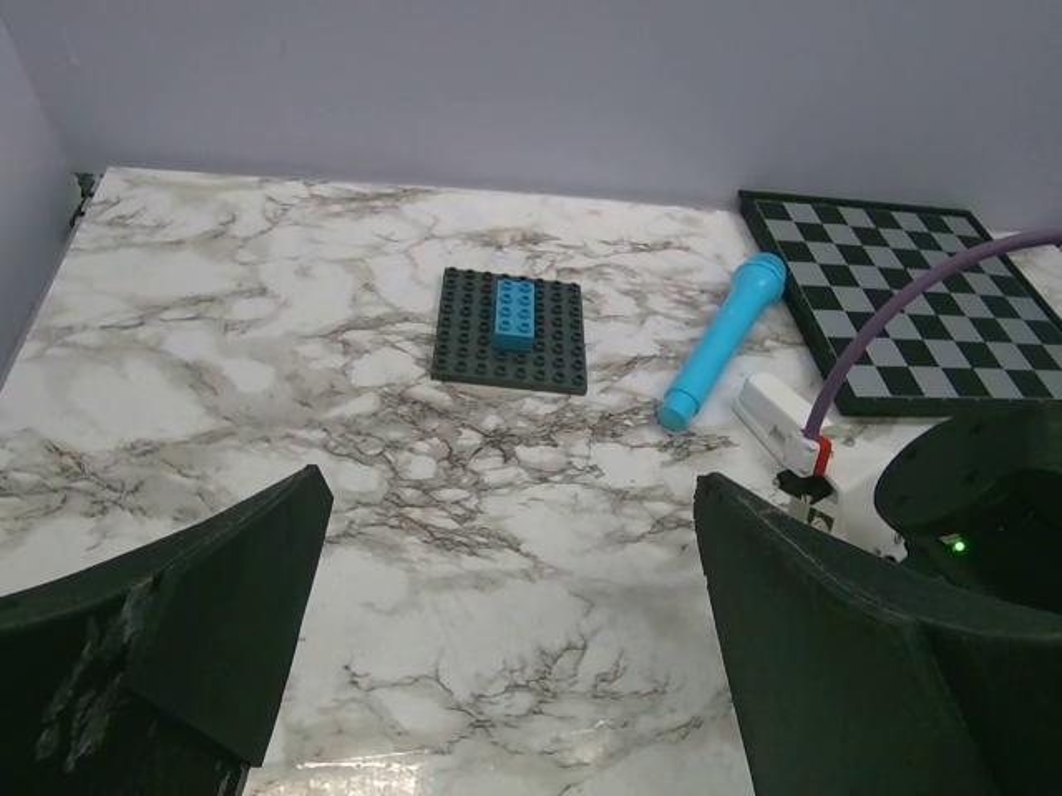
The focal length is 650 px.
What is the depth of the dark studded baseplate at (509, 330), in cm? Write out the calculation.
True size ≈ 12.4 cm
Edges: (439, 323), (583, 339)
Size in pixels = √((583 - 439)² + (339 - 323)²) = 145 px
Depth = focal length × true size / size in pixels = 650 × 12.4 / 145 = 55.6 cm
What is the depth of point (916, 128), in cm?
70.5
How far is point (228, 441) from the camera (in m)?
0.460
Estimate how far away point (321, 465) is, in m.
0.461
